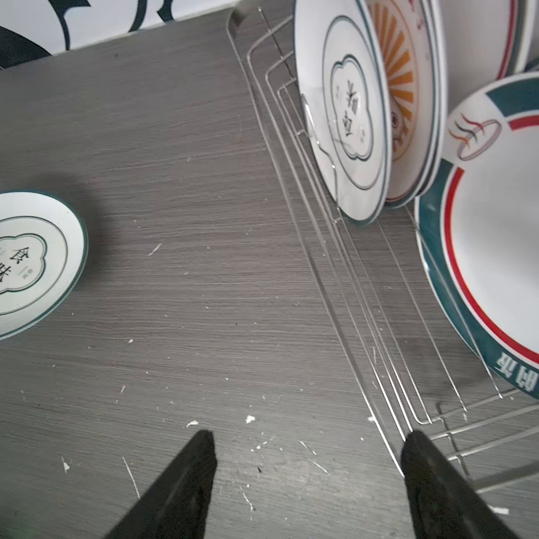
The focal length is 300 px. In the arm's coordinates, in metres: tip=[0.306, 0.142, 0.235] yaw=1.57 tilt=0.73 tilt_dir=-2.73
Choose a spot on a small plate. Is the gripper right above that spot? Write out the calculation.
Small plate: at (340, 64)
Where the gripper would land: (382, 369)
Offset right in the picture ≈ -0.008 m
Offset up in the picture ≈ 0.223 m
Picture right, in the arm's axes = (cos(yaw), sin(yaw)) = (cos(1.57), sin(1.57)) = (0.001, 1.000)
Picture up, in the arm's axes = (-sin(yaw), cos(yaw)) = (-1.000, 0.001)
Move = offset right × picture right + offset up × picture up = -0.008 × (0.001, 1.000) + 0.223 × (-1.000, 0.001) = (-0.223, -0.008) m
Goal = tip + move = (0.306, 0.142) + (-0.223, -0.008) = (0.083, 0.134) m
Length of the move = √((-0.223)² + (-0.008)²) = 0.223 m
Lined up (within 0.02 m)? 0.223 ≥ 0.02, so no
